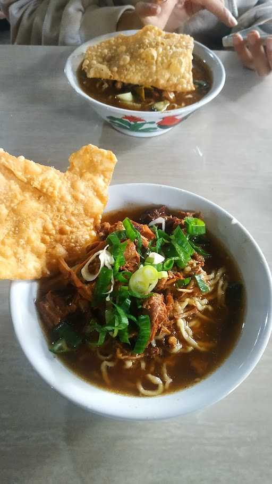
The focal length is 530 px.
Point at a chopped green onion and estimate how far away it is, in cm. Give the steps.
Pixel: (142, 334)
Edge pixels: (138, 353), (146, 315)
Apparent size = √((146 - 138)² + (353 - 315)²) = 39 px
Actual size ≈ 3.1 cm
Distance from the camera = focal length × actual size / apparent size = 530 × 3.1 / 39 = 42.1 cm
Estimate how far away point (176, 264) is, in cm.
45.4
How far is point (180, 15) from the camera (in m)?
0.77
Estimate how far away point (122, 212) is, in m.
0.49
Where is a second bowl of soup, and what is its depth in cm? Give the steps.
Pixel: (146, 99)
Edge pixels: (78, 93), (218, 93)
Apparent size = 218 - 78 = 140 px
Actual size ≈ 16.1 cm
Distance from the camera = focal length × actual size / apparent size = 530 × 16.1 / 140 = 61.0 cm
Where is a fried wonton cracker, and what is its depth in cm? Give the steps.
Pixel: (144, 59)
Edge pixels: (84, 57), (190, 61)
Apparent size = √((190 - 84)² + (61 - 57)²) = 106 px
Actual size ≈ 12.0 cm
Distance from the camera = focal length × actual size / apparent size = 530 × 12.0 / 106 = 60.0 cm
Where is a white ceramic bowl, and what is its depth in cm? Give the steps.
Pixel: (144, 118)
Edge pixels: (74, 89), (213, 97)
Apparent size = √((213 - 74)² + (97 - 89)²) = 139 px
Actual size ≈ 15.1 cm
Distance from the camera = focal length × actual size / apparent size = 530 × 15.1 / 139 = 57.6 cm
